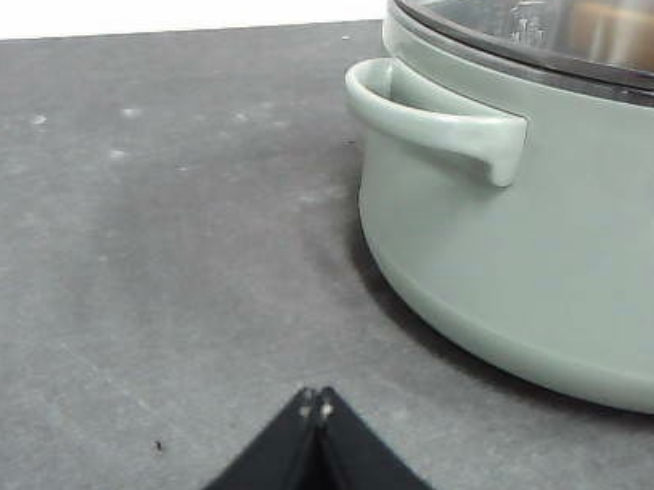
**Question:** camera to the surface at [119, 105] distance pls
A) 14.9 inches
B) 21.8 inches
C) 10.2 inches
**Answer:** B)

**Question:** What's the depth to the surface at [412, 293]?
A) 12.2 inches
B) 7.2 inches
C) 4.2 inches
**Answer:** A)

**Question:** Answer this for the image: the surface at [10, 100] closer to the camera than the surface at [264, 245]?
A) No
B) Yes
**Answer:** A)

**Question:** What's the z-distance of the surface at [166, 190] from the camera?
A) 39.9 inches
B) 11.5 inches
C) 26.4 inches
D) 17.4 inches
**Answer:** D)

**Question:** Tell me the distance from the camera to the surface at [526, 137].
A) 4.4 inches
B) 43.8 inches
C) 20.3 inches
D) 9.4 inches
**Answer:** D)

